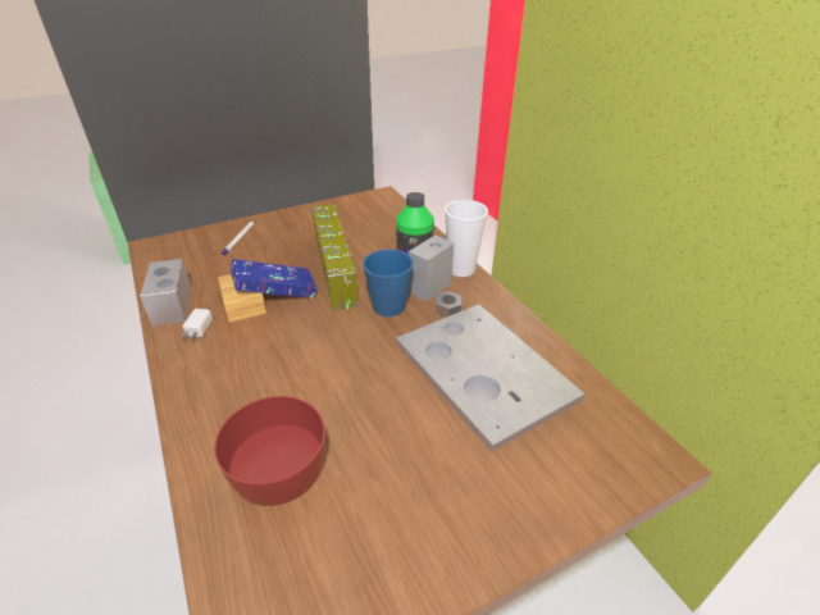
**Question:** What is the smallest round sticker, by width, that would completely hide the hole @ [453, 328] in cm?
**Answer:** 2.9 cm

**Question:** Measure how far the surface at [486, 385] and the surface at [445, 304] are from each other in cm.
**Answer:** 15.5 cm

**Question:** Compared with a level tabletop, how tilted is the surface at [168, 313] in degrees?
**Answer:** 90°

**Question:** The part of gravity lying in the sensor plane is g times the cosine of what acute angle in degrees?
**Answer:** 38°

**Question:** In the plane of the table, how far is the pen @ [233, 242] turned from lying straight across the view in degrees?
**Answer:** 78°

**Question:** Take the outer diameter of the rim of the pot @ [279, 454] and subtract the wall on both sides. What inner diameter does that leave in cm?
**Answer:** 11.1 cm

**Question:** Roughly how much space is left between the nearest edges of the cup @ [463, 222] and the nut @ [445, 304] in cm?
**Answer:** 7.1 cm

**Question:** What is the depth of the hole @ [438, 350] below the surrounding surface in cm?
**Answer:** 1.1 cm

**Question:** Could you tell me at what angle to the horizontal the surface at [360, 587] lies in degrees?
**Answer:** 0°

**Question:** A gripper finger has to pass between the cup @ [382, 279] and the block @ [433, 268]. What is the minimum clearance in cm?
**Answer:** 1.1 cm

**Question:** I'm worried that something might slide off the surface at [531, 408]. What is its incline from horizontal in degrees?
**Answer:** 0°

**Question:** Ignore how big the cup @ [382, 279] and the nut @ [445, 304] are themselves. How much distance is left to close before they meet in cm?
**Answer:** 4.3 cm

